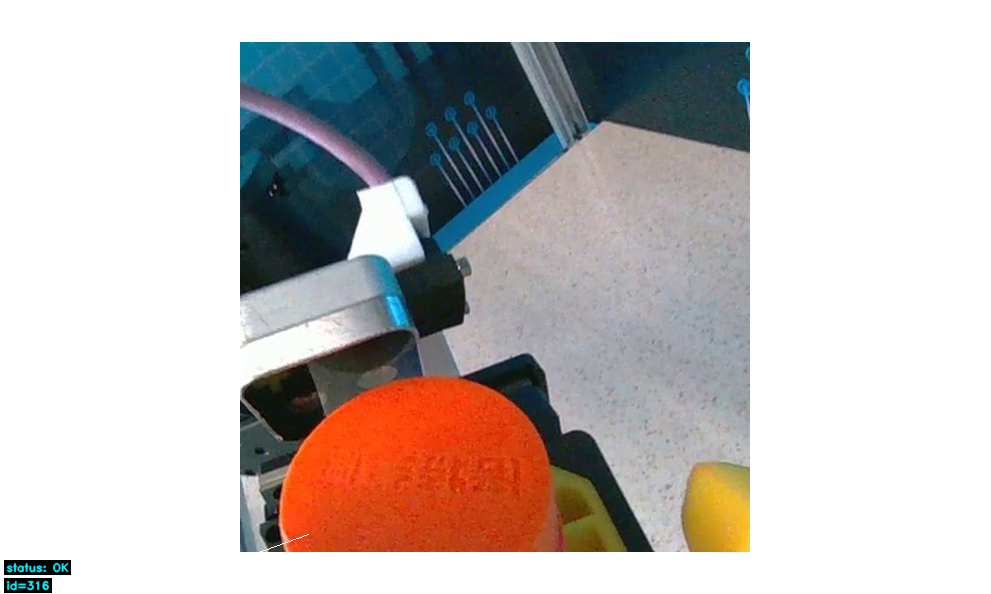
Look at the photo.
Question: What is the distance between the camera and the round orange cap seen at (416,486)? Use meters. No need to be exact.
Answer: about 0.10 meters

